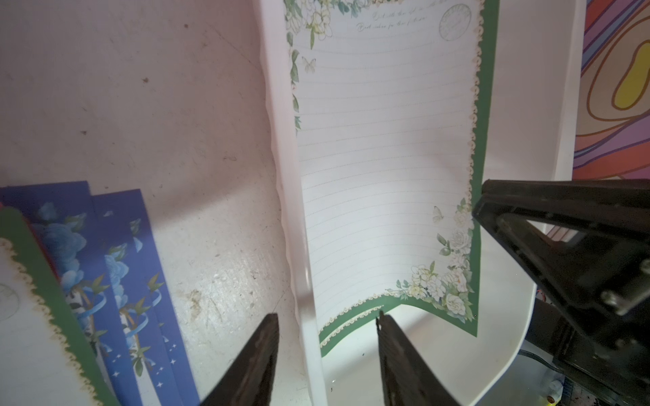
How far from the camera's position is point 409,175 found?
0.206m

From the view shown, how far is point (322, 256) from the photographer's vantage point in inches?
7.10

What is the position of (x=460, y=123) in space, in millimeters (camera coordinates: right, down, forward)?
(132, -70, 223)

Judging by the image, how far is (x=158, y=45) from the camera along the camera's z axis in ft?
0.379

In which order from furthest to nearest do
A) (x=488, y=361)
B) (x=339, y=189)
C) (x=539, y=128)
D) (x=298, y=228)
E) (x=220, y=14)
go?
1. (x=488, y=361)
2. (x=539, y=128)
3. (x=339, y=189)
4. (x=220, y=14)
5. (x=298, y=228)

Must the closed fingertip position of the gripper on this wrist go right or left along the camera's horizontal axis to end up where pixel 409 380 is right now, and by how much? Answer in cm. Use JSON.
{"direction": "right", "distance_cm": 2.3}

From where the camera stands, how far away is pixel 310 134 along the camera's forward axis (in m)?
0.157

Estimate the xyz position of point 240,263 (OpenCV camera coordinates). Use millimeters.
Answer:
(-59, 41, 154)

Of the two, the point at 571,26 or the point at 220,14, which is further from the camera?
the point at 571,26

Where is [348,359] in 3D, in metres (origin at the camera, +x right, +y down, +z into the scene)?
(0.022, 0.144, 0.218)

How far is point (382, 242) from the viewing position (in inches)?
8.16

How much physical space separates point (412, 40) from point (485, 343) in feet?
0.951

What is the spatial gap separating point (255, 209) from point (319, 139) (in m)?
0.063

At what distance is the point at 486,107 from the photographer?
0.738ft

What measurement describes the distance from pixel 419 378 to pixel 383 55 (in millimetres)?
188

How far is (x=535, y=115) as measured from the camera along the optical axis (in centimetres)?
20.4

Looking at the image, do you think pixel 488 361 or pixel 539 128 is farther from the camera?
pixel 488 361

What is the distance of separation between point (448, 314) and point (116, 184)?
319 millimetres

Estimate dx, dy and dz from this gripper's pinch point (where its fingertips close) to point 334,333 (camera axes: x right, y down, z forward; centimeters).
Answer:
(0.8, 6.1, 10.7)

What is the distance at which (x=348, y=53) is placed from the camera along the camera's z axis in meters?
0.161

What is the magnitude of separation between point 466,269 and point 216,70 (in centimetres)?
29.6

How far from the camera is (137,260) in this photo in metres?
0.126

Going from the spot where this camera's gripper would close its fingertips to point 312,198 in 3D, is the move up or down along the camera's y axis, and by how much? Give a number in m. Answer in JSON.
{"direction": "up", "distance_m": 0.051}

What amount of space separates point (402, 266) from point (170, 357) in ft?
0.637

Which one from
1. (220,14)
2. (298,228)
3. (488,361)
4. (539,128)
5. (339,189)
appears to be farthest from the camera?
(488,361)

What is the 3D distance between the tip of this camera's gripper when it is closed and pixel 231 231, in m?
0.087
